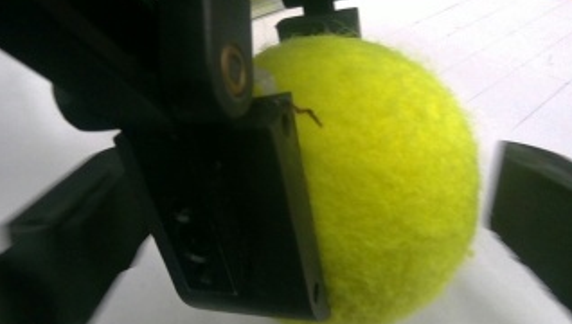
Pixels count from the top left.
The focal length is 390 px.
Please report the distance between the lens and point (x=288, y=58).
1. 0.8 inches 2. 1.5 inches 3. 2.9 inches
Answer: 3
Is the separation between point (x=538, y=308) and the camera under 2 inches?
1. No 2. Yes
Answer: 1
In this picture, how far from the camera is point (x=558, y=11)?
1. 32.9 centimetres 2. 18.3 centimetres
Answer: 1
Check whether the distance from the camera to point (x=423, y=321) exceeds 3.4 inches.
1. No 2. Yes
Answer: 2
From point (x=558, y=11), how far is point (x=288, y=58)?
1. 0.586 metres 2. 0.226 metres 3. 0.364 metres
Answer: 3
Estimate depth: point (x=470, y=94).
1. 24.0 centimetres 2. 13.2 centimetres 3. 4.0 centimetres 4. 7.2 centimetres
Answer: 1
